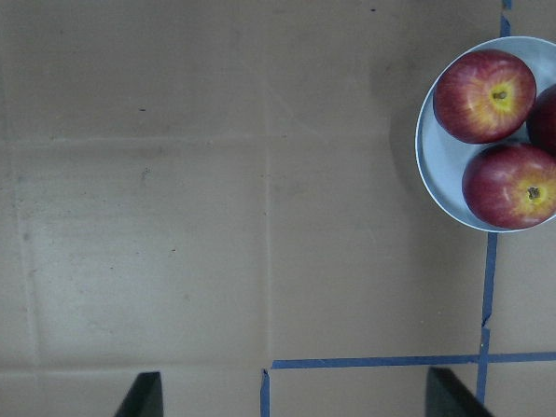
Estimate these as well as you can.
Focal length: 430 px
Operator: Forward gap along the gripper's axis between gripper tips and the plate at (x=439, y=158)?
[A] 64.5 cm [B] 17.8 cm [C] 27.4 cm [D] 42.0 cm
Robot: C
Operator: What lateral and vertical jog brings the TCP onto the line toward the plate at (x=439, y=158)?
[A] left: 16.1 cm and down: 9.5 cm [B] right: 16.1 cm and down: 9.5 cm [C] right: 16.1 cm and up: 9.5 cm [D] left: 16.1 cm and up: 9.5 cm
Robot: C
